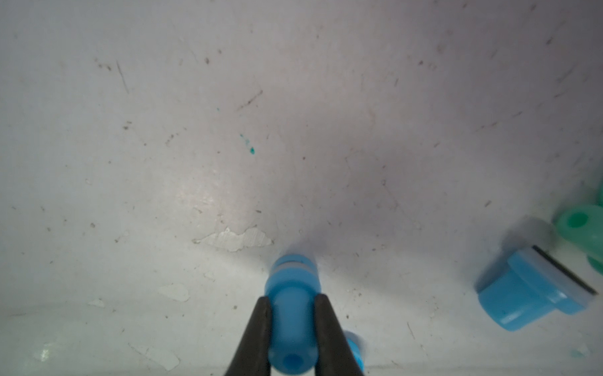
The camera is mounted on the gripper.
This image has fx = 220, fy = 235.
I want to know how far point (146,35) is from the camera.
About 9 centimeters from the camera.
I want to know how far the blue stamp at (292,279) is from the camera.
About 9 centimeters from the camera.
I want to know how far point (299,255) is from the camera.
About 12 centimeters from the camera.
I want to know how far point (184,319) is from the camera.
About 13 centimeters from the camera.
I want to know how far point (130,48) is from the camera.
About 9 centimeters from the camera.
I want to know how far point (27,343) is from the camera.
About 13 centimeters from the camera.
